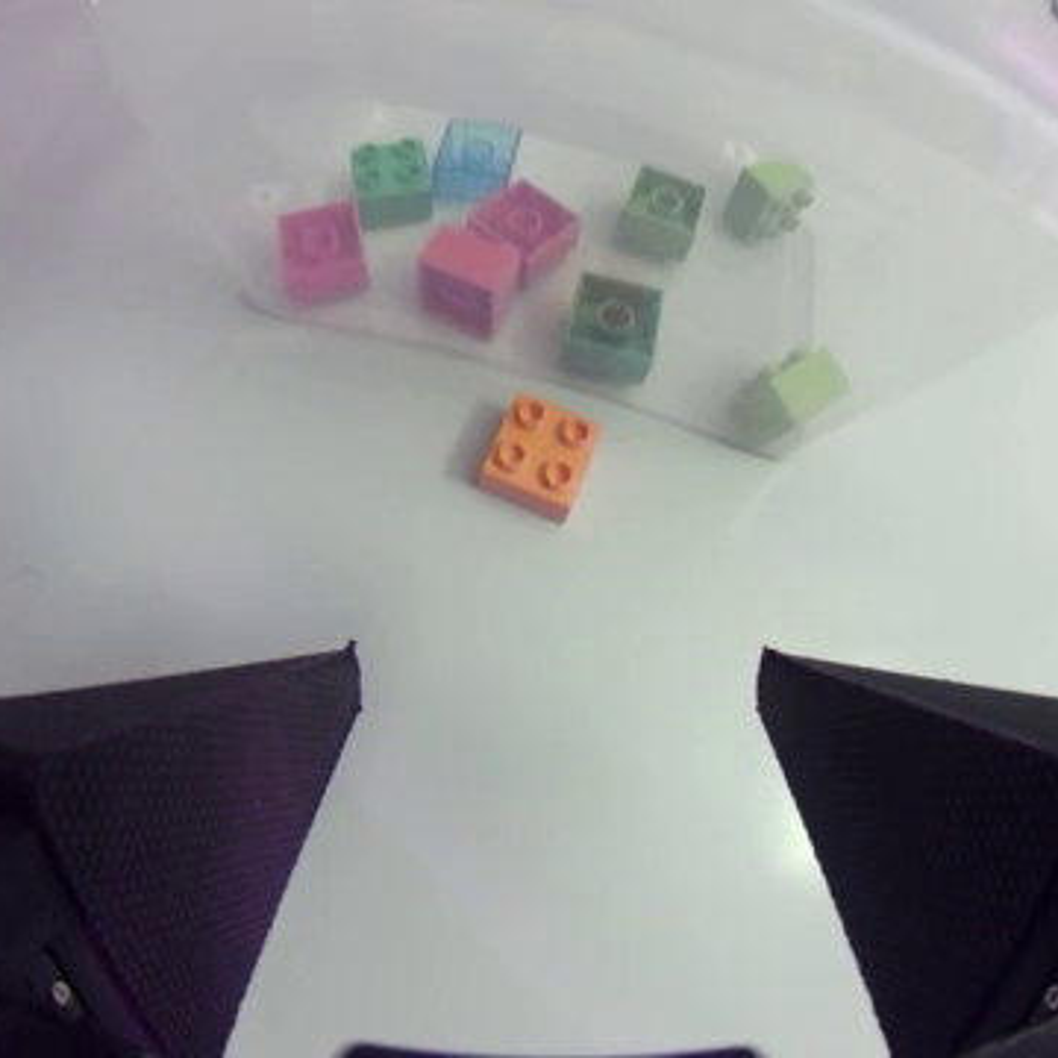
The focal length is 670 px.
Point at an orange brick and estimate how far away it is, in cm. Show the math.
Position in the image: (539, 456)
Edges: (513, 504), (556, 408)
Size in pixels = √((556 − 513)² + (504 − 408)²) = 105 px
Physical size ≈ 3.5 cm
Distance from the camera = focal length × physical size / size in pixels = 670 × 3.5 / 105 = 22.3 cm
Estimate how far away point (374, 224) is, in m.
0.176
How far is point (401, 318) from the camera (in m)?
0.226
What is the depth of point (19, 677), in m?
0.179
